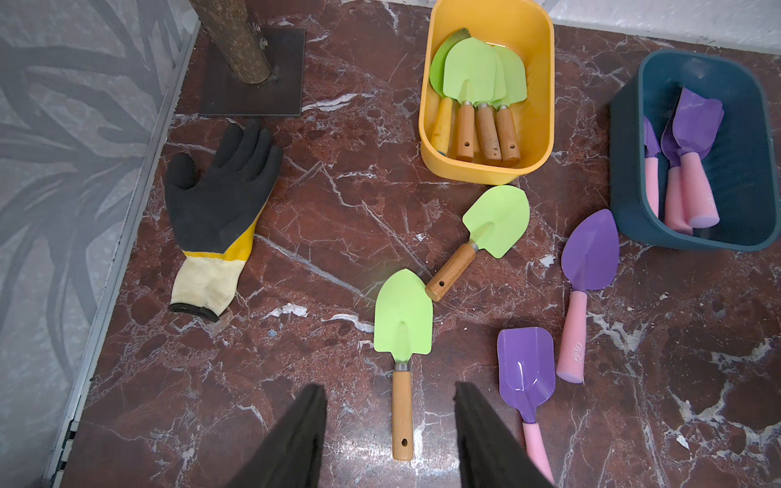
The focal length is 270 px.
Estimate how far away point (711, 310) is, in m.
0.36
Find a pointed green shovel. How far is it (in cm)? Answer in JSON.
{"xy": [405, 309], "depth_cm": 34.6}
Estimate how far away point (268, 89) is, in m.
0.40
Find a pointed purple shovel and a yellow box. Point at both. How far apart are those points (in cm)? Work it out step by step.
Pointed purple shovel: pixel (590, 256), depth ~ 36.5 cm
Yellow box: pixel (513, 24), depth ~ 39.6 cm
Offset across the image ~ 32.6 cm
Depth offset = 39.6 - 36.5 = 3.1 cm
Total distance = sqrt(offset across the image**2 + depth offset**2) = sqrt(32.6**2 + 3.1**2) = 32.7 cm
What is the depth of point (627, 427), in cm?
33.0
